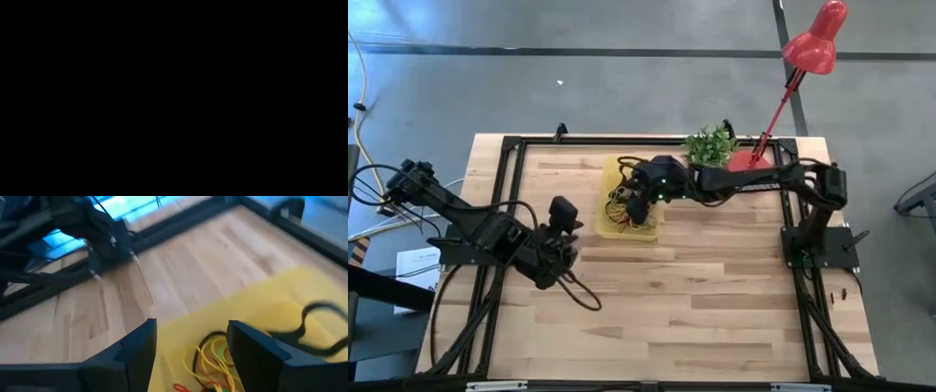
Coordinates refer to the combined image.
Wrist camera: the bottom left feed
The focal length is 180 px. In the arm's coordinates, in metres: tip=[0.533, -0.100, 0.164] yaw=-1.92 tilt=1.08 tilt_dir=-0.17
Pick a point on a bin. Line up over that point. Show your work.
Bin: at (261, 315)
Where the gripper would land: (224, 384)
Offset right in the picture ~ 0.071 m
Offset up in the picture ~ 0.092 m
Picture right, in the arm's axes = (cos(yaw), sin(yaw)) = (cos(-1.92), sin(-1.92)) = (-0.342, -0.940)
Picture up, in the arm's axes = (-sin(yaw), cos(yaw)) = (0.940, -0.342)
Move = offset right * picture right + offset up * picture up = 0.071 * (-0.342, -0.940) + 0.092 * (0.940, -0.342) = (0.062, -0.098) m
New position = tip + move = (0.533, -0.100) + (0.062, -0.098) = (0.595, -0.198) m
Length of the move = sqrt(0.062**2 + (-0.098)**2) = 0.116 m
Lined up before the move (within 0.02 m)? 0.116 >= 0.02, so no
